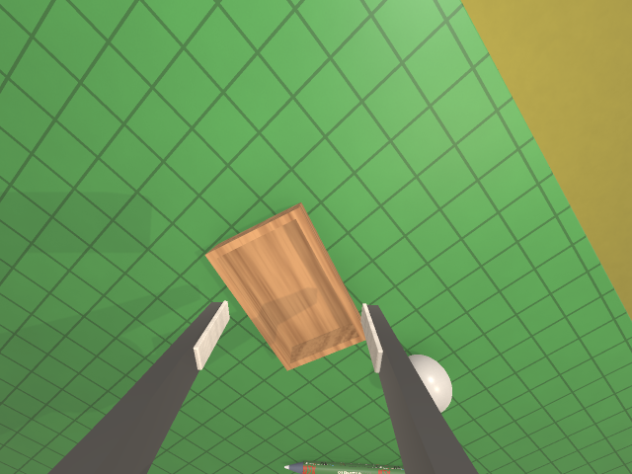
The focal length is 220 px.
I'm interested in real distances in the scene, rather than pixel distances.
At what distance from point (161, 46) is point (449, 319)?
0.268 m

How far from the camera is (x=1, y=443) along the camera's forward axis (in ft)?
0.747

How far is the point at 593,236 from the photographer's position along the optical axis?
3.603 feet

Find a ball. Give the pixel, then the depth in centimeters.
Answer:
[434, 379], 16.2 centimeters

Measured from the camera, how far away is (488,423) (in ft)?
0.727

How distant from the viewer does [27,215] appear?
154 mm

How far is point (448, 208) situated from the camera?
15.4 cm

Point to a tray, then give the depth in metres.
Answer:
(289,287), 0.169 metres

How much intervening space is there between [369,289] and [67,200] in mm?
221

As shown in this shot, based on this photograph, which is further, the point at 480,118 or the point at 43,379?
the point at 43,379

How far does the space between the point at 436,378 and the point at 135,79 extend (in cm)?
27.6

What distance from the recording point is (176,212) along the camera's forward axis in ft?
0.504

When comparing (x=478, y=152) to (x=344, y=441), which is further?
(x=344, y=441)

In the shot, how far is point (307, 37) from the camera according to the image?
0.123 metres

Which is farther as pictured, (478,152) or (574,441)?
(574,441)

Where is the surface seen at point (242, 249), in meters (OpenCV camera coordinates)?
(-0.053, 0.009, 0.159)

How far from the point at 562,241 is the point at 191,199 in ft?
0.870

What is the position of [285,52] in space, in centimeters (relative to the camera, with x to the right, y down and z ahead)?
(-1.7, -10.4, 12.5)

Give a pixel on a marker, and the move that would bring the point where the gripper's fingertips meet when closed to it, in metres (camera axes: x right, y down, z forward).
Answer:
[343,468], offset (0.040, 0.200, 0.106)

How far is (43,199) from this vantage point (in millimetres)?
151
